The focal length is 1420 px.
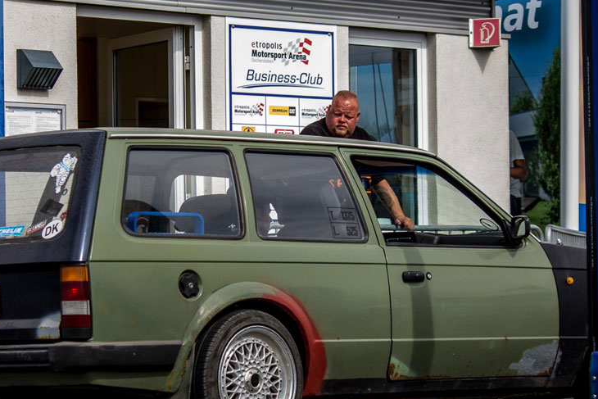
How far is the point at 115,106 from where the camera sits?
1544 centimetres

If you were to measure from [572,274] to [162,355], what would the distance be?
9.92 ft

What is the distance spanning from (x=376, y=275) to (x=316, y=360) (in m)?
0.64

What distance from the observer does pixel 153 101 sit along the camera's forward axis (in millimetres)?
14752

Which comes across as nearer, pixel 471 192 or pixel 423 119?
pixel 471 192

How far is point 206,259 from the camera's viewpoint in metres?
7.02

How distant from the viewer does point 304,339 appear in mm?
7370

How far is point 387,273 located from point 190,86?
21.0ft

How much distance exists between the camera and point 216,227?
7264mm

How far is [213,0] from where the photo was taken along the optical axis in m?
13.7

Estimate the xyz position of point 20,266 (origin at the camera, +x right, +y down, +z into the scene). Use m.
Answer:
(-1.34, 0.32, 6.75)

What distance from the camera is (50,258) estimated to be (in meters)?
6.64

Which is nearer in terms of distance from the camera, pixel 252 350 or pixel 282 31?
pixel 252 350

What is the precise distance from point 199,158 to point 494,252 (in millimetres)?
1984

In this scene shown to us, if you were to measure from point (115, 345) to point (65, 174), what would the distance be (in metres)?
0.92

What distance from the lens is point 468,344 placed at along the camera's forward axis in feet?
26.5

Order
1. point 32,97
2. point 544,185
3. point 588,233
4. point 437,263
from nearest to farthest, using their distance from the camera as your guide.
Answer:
1. point 588,233
2. point 437,263
3. point 32,97
4. point 544,185

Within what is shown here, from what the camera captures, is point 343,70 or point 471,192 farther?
point 343,70

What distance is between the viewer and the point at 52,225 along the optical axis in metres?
6.78

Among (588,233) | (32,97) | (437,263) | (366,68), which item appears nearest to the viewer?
(588,233)

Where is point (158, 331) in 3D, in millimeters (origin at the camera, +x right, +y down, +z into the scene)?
(-673, 632, 6774)

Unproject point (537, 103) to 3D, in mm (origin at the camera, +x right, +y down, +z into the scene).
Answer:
(3334, -1339, 20069)

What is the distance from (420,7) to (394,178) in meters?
7.24
